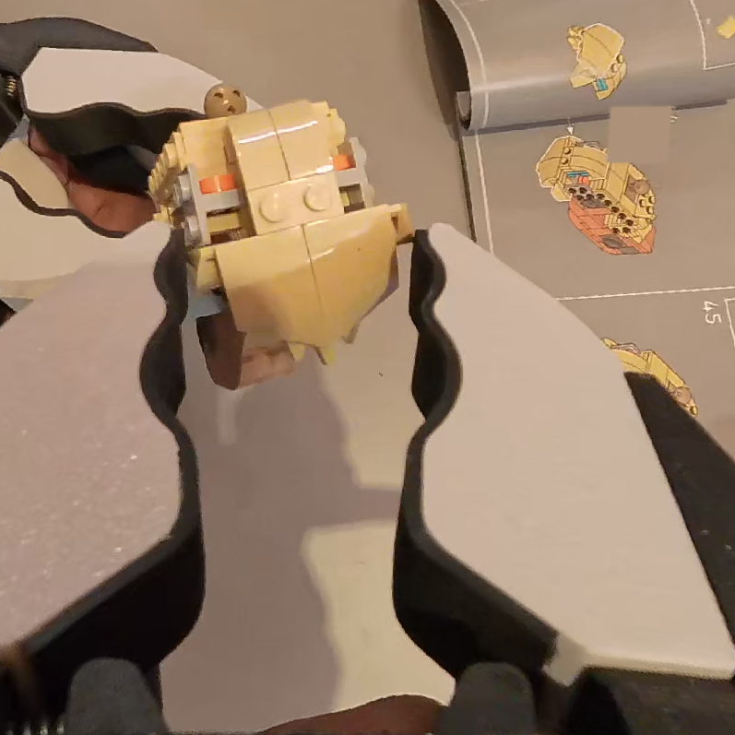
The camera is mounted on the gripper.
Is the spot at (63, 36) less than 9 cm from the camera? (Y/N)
N
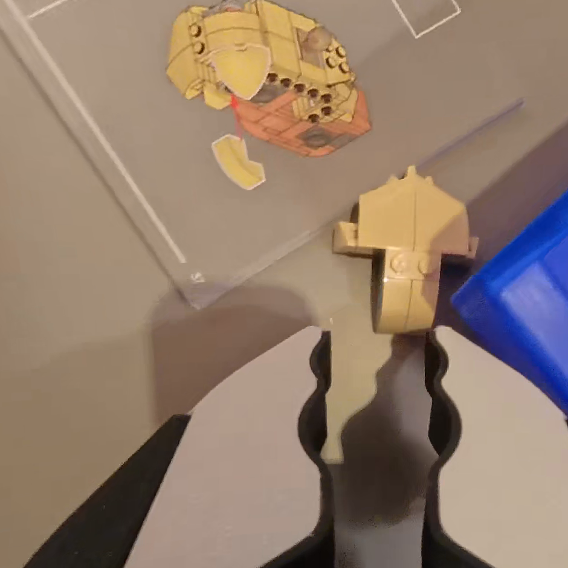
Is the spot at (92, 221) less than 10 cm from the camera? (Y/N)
N
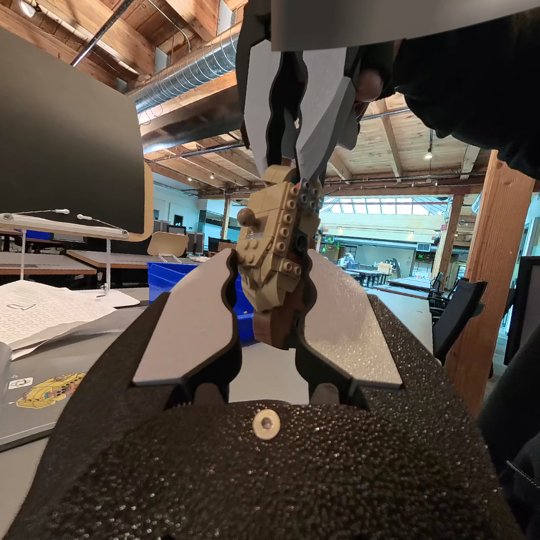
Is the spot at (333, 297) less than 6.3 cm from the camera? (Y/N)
N
